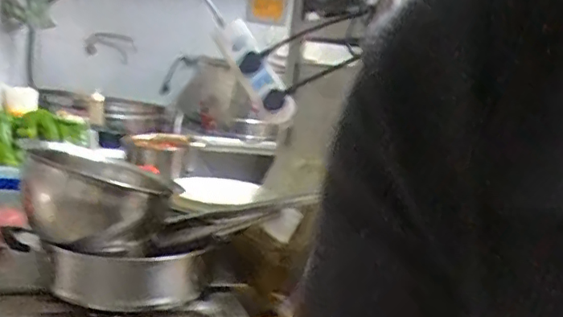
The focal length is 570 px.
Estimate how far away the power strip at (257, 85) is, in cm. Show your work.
Opposite edges: (226, 25), (284, 123)
Physical size ≈ 17.8 cm
Size in pixels = √((284 - 226)² + (123 - 25)²) = 114 px
Distance = focal length · physical size / size in pixels = 570 · 17.8 / 114 = 89.0 cm
